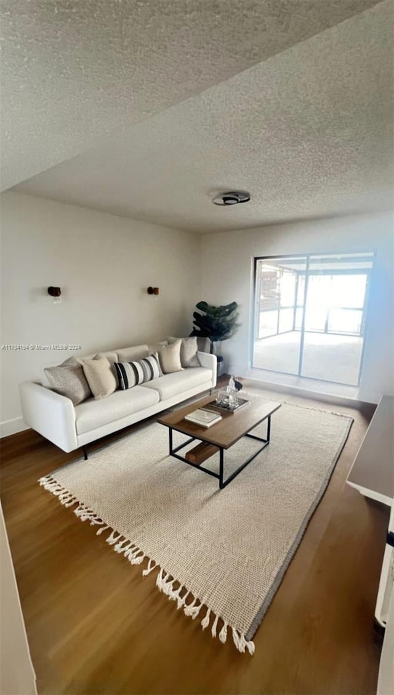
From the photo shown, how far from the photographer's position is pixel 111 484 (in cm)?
225

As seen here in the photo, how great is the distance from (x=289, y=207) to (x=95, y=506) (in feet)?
11.8

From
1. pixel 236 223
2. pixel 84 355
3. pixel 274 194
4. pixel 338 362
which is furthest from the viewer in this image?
pixel 338 362

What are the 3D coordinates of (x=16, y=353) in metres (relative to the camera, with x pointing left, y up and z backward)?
(1.93, -0.07, -3.02)

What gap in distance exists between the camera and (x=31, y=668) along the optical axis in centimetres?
107

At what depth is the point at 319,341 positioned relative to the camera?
6.75 meters

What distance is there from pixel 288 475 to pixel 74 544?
5.45ft

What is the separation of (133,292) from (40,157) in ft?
8.47

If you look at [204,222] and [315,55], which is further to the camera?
[204,222]

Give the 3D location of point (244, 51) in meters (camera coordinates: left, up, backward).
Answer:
(-0.15, 0.90, -0.86)

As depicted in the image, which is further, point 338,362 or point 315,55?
point 338,362

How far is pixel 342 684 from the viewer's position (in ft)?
3.72

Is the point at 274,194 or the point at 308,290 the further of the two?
the point at 308,290

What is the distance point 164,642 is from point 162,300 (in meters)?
3.96

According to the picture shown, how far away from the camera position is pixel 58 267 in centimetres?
322

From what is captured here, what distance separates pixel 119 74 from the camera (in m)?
0.93

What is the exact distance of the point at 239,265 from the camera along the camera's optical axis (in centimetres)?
483

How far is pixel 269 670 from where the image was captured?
1169mm

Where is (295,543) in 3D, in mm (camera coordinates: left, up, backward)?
(-614, -1223, -1758)

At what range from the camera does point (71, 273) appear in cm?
335

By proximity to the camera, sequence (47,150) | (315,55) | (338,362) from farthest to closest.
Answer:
(338,362), (47,150), (315,55)

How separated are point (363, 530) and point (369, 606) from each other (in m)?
0.52

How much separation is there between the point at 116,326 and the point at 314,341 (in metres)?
4.91
